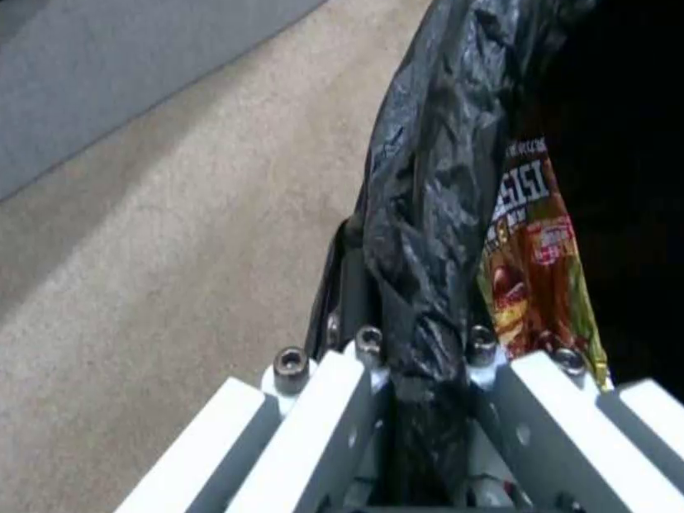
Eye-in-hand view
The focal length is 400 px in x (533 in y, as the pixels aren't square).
Input: how much farther is the surface at (48,415) compared to the surface at (650,255)
Output: 0.192 m
Input: I'm trying to figure out if the surface at (101,12) or the surface at (256,46) is closer to the camera. Which?
Output: The surface at (101,12)
Input: Please tell me the depth of the surface at (93,496) as seen from the camera.
Output: 0.390 m
Input: is the surface at (230,68) further away than 0.47 m from cam
True or false?
Output: True
Input: How far does the camera sit from the surface at (61,500)?
Output: 0.386 m
Input: How far is the surface at (48,415) from the surface at (61,500)?
Output: 0.064 m
